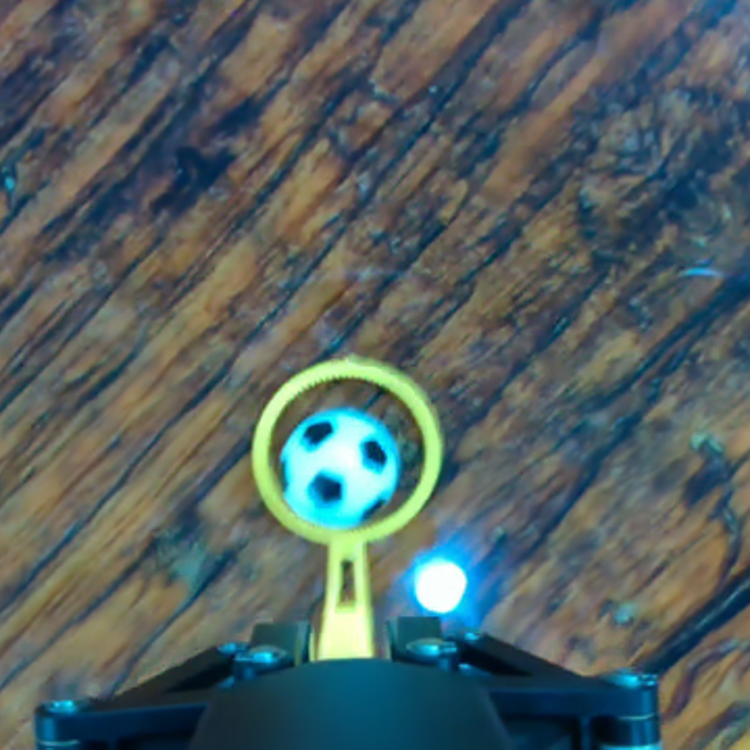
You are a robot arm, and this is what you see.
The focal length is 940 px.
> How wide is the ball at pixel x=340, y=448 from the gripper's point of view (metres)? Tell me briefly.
Probably around 0.034 m.
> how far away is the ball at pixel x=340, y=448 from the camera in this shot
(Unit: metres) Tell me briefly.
Roughly 0.266 m from the viewpoint.
